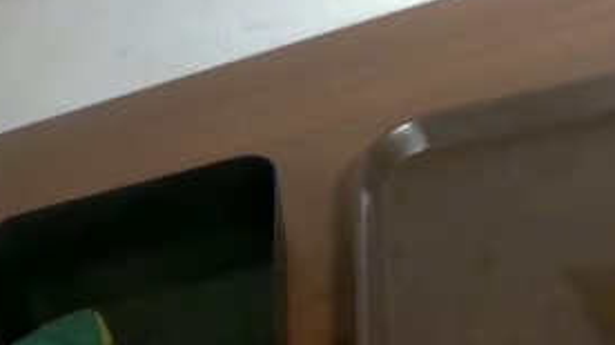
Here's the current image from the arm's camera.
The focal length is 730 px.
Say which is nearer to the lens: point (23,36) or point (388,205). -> point (388,205)
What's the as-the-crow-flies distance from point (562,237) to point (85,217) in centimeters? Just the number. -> 25.6
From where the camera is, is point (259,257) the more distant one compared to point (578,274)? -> Yes
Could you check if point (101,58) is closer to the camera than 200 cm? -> Yes
